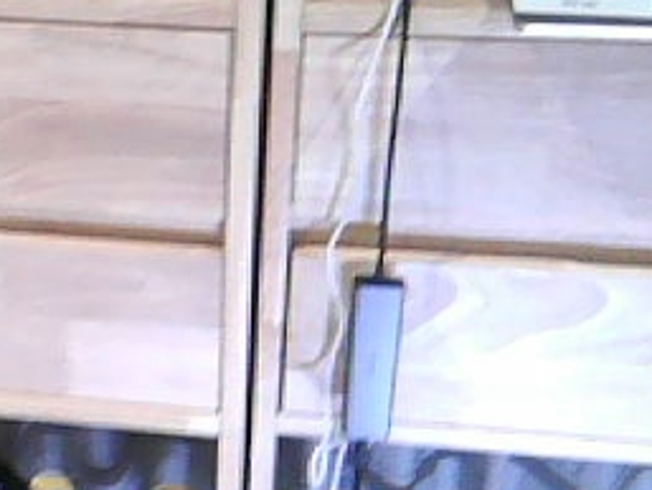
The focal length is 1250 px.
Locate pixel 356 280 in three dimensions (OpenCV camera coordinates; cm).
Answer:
(2.0, 2.4, 86.0)

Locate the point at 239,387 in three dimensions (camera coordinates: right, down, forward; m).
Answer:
(-0.062, 0.104, 0.916)

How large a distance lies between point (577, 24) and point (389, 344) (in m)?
0.244

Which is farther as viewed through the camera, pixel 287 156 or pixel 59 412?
pixel 59 412

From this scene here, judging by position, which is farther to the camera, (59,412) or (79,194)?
(59,412)

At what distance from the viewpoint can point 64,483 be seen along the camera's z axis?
125.8cm

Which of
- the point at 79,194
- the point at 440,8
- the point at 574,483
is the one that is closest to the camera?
the point at 440,8

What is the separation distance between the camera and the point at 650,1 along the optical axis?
0.780 metres

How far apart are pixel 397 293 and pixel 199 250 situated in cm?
13.8

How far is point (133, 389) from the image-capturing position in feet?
3.028

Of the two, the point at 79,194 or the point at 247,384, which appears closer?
the point at 79,194

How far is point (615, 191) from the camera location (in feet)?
2.770

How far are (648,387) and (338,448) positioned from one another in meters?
0.219

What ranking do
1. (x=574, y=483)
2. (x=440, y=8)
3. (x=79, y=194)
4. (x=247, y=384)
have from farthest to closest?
(x=574, y=483) > (x=247, y=384) > (x=79, y=194) > (x=440, y=8)

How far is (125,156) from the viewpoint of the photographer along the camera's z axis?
836 mm

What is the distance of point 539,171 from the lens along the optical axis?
2.748 feet

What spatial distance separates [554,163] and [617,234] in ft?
0.220

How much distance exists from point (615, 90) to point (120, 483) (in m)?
0.690

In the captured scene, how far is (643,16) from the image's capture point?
759mm

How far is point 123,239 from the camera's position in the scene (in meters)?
0.870

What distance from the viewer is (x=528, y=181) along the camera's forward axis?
84.2cm

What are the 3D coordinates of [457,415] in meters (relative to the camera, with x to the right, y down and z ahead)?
(0.093, 0.122, 0.922)

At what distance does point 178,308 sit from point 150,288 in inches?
0.99
